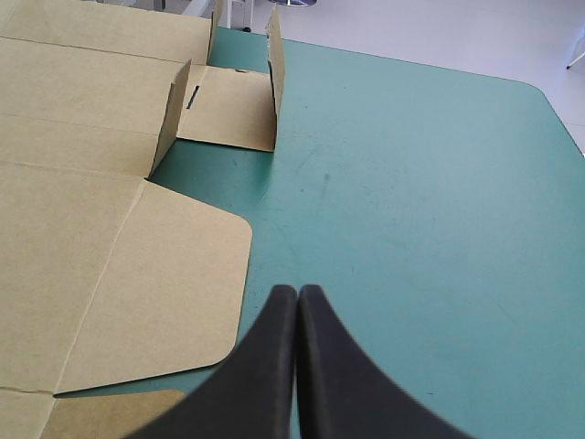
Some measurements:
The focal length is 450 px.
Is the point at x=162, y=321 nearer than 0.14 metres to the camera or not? no
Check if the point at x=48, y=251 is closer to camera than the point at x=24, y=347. no
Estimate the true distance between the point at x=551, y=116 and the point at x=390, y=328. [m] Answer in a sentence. The point at x=551, y=116 and the point at x=390, y=328 sit about 0.484 metres from each other.
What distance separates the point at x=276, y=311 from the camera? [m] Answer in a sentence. The depth of the point at x=276, y=311 is 0.101 metres.
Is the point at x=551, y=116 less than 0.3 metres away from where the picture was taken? no
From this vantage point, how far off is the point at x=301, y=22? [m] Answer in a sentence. From the viewpoint of this photo, the point at x=301, y=22 is 2.481 metres away.
